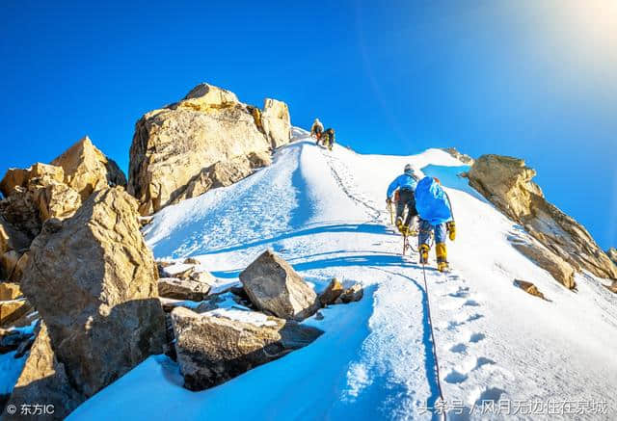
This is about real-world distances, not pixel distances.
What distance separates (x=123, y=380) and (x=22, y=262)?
18205mm

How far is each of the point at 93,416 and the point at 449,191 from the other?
2244cm

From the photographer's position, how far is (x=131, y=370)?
4141 millimetres

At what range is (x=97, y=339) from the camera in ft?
14.5

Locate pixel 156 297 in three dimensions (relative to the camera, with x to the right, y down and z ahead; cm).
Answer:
(-286, 163, 523)

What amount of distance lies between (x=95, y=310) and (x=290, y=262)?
4.63 meters

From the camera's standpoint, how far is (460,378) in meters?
2.49

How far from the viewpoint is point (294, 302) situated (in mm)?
4773

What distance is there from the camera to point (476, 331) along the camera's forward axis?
3.39 metres

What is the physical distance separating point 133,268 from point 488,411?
558cm

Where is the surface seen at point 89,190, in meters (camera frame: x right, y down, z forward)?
(-18.47, -1.71, 23.41)

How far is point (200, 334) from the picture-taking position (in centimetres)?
355

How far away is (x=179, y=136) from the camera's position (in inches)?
1024

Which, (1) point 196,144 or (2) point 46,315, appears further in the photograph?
(1) point 196,144

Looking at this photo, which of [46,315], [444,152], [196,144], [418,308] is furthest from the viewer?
[444,152]

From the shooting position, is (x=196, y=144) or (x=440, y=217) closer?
(x=440, y=217)

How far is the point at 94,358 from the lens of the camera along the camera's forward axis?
4.32 m

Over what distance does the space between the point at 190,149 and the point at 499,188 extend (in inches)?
1067

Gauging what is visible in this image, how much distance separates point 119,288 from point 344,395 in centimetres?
440

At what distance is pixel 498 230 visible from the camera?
46.8 feet

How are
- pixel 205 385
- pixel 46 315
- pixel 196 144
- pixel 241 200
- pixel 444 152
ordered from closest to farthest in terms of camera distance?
pixel 205 385
pixel 46 315
pixel 241 200
pixel 196 144
pixel 444 152

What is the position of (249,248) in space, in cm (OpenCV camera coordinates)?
(-235, 149, 1100)

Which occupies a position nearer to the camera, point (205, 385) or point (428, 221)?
point (205, 385)
